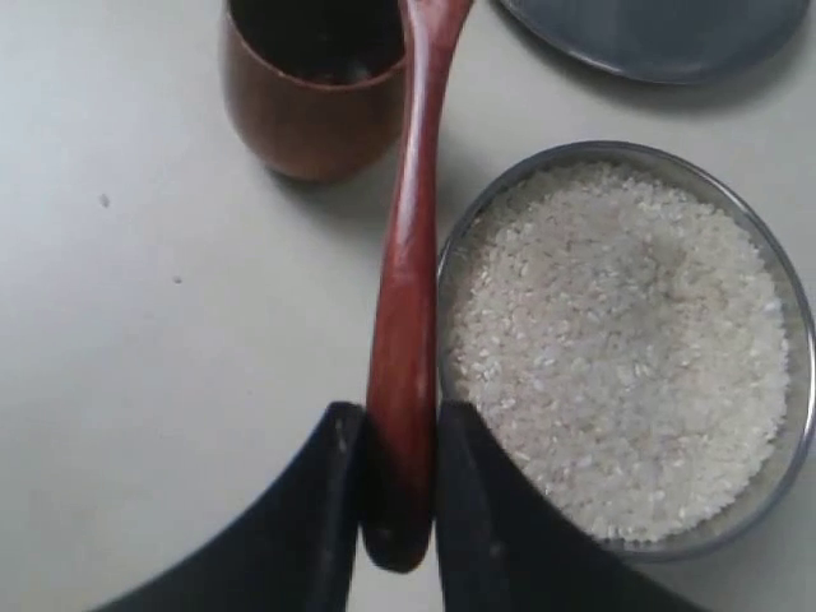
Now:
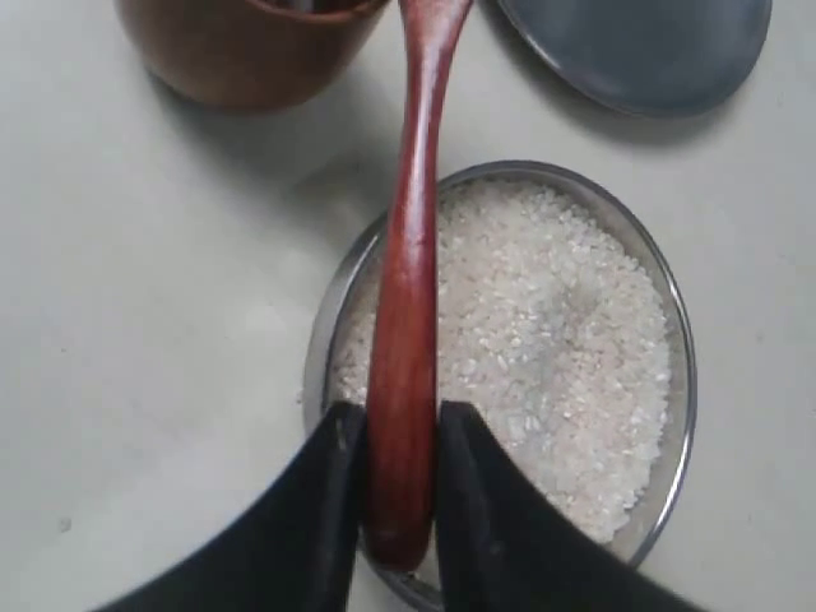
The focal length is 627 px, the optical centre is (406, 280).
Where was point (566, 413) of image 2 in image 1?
[684, 362]
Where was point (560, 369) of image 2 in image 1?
[665, 321]
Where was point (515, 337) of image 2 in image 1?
[601, 293]
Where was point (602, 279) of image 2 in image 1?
[682, 230]
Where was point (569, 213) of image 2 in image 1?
[631, 180]
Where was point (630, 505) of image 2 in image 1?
[772, 435]
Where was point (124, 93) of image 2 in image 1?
[253, 191]
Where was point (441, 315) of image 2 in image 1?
[529, 290]
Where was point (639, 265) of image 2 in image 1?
[716, 209]
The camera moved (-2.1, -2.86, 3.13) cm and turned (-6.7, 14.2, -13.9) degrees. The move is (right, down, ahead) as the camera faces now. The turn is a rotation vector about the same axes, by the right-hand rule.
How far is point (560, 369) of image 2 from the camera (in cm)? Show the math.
Match in image 1: (665, 321)
Lens distortion: small
Corrected for the turn = (665, 321) rotated by (6.7, -14.2, 13.9) degrees = (490, 286)
Shift in y = 286 - 369 = -83 px
Pixels from centre = 286 - 280 = 6 px
Depth = (focal length · move down - pixels from centre · move ahead) / shift = (627 · (-2.86) - 6 · 3.13) / (-83) = (-1793.22 - 18.78) / (-83) = -1812 / (-83) = 21.8 cm
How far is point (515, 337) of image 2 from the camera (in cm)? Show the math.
Match in image 1: (601, 293)
Lens distortion: small
Corrected for the turn = (601, 293) rotated by (6.7, -14.2, 13.9) degrees = (441, 247)
Shift in y = 247 - 337 = -90 px
Pixels from centre = 247 - 280 = -33 px
Depth = (focal length · move down - pixels from centre · move ahead) / shift = (627 · (-2.86) - (-33) · 3.13) / (-90) = (-1793.22 - (-103.29)) / (-90) = -1689.93 / (-90) = 18.8 cm
